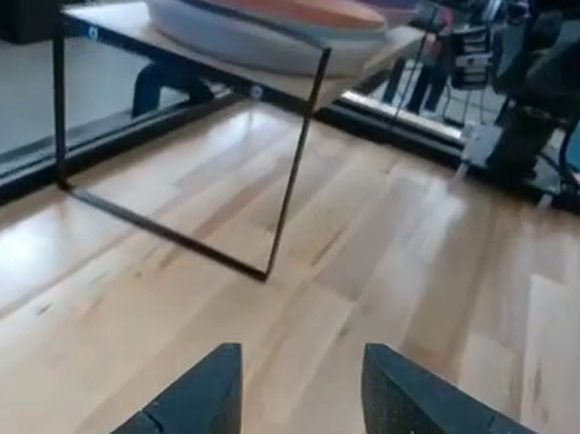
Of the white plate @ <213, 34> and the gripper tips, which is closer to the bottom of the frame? The gripper tips.
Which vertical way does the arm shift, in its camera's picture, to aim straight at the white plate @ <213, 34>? Up.
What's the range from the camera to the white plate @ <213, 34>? 343 mm.
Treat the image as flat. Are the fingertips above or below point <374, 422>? Above.
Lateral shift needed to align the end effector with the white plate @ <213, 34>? 40 mm to the left.
